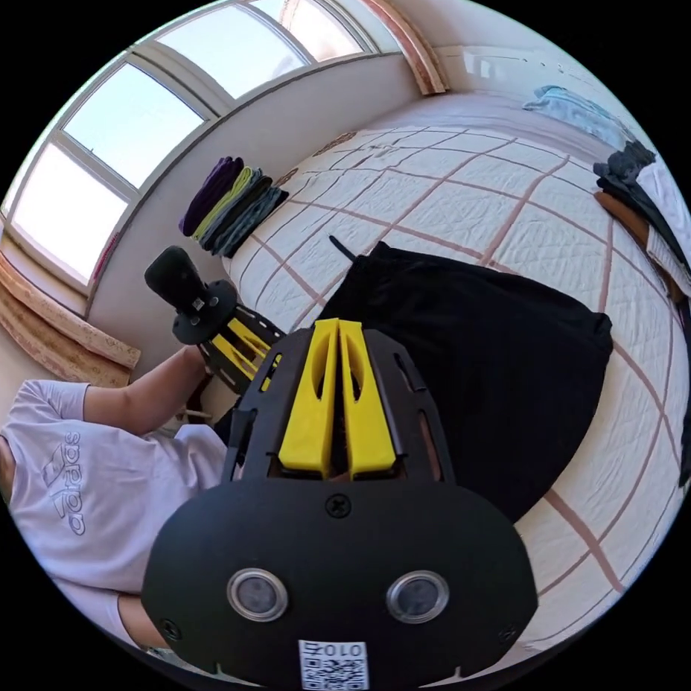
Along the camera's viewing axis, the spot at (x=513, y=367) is 21 cm out.
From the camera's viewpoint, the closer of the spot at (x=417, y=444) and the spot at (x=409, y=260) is the spot at (x=417, y=444).
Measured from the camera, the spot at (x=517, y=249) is 27 cm away.
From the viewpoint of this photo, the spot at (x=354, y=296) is 33 cm away.
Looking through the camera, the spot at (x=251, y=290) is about 61 cm away.
